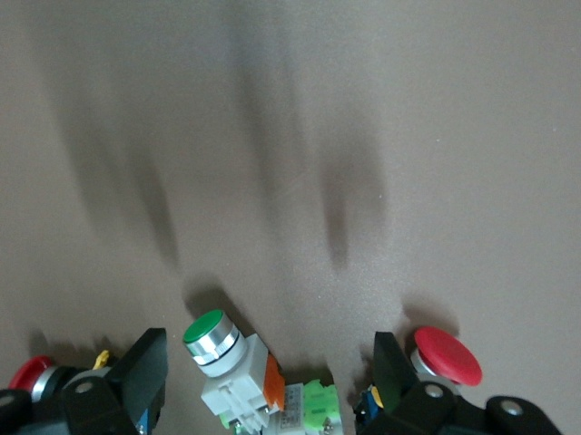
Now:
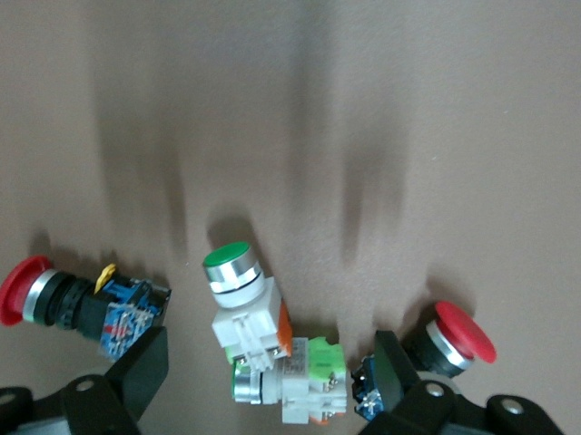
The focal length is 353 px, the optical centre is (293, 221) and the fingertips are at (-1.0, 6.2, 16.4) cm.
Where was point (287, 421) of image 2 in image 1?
out of view
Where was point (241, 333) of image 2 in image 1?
[230, 399]
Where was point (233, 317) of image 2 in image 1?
[219, 386]
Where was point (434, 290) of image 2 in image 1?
[414, 316]
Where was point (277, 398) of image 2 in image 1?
out of view
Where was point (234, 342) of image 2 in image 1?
[225, 408]
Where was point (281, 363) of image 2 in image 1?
[277, 417]
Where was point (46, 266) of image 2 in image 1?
[47, 364]
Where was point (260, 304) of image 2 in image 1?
[242, 368]
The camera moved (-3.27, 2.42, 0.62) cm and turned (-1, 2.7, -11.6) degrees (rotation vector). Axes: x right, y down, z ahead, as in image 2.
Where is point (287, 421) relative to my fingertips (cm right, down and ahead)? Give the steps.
Same point in image 1: out of view, so can't triangulate
Depth by eye ~ 18.6 cm
Right of the camera ~ -0.3 cm
Down from the camera ~ 10.7 cm
Offset = (right, down, depth) - fingertips = (-0.3, 10.7, 18.6) - (-1.0, 6.2, 16.4) = (0.7, 4.5, 2.2) cm
Between the fingers? no
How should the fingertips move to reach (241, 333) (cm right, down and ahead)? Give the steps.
Same point in image 1: (230, 399)
Lens distortion: small
With the camera's turn undone = (230, 399) rotated by (1, -2.7, 11.6) degrees = (179, 375)
Shift in x = 179 - 241 = -62 px
Pixels from centre = 179 - 293 = -114 px
Depth = (focal length * move right - pixels from centre * move ahead) / shift = (353 * (-3.27) - (-114) * 0.62) / (-62) = (-1154.31 - (-70.68)) / (-62) = -1083.63 / (-62) = 17.5 cm
Right of the camera = (x - centre x) * depth / focal length = (241 - 293) * 17.5 / 353 = -2.6 cm
Down from the camera = (y - centre y) * depth / focal length = (333 - 221) * 17.5 / 353 = 5.6 cm
Offset = (right, down, depth) - fingertips = (-2.6, 5.6, 17.5) - (-1.0, 6.2, 16.4) = (-1.6, -0.6, 1.1) cm
Between the fingers? maybe
